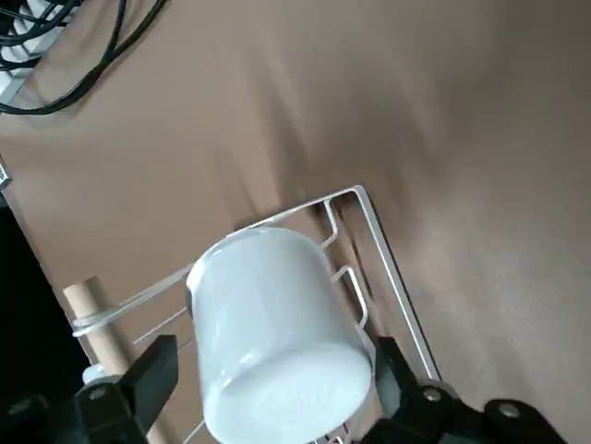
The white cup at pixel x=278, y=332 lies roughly 4.2 cm from the fingertips.
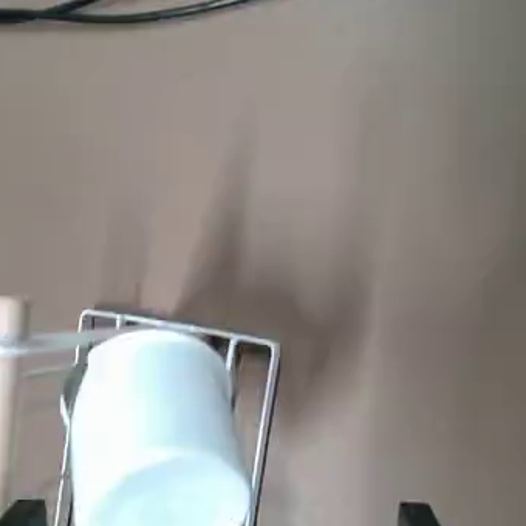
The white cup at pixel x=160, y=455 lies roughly 5.1 cm from the fingertips.
